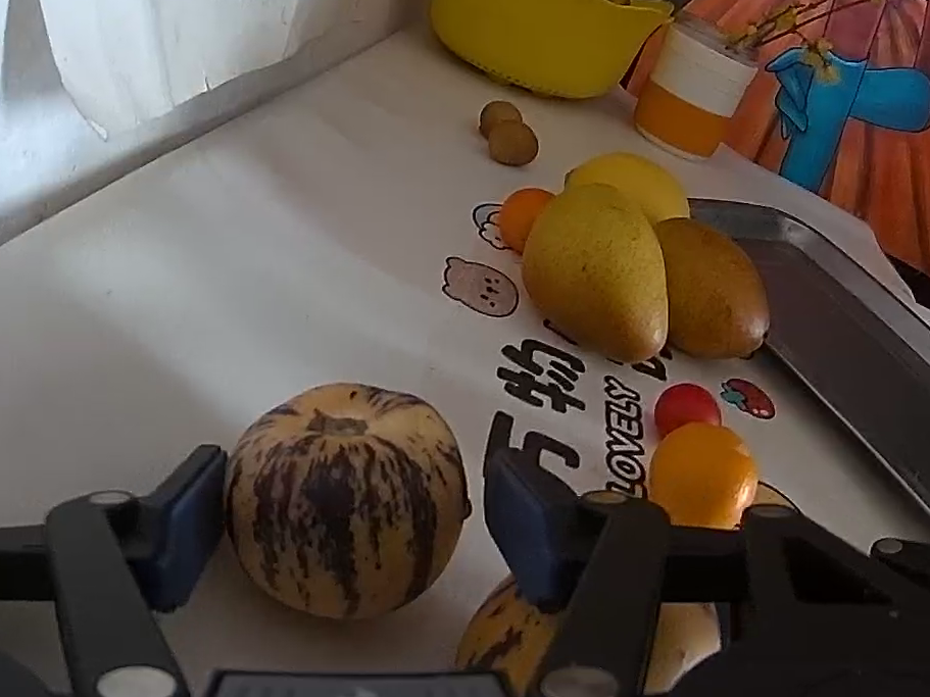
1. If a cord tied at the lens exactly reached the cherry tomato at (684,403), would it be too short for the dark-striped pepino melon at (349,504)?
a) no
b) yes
a
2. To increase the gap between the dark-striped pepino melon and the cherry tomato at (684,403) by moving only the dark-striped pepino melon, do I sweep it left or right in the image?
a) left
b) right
a
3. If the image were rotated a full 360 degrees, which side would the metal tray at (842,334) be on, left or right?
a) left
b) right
b
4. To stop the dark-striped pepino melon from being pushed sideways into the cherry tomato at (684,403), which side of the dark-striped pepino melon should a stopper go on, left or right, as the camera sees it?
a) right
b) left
a
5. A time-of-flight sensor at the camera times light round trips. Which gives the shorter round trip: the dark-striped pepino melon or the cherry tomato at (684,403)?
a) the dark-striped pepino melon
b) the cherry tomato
a
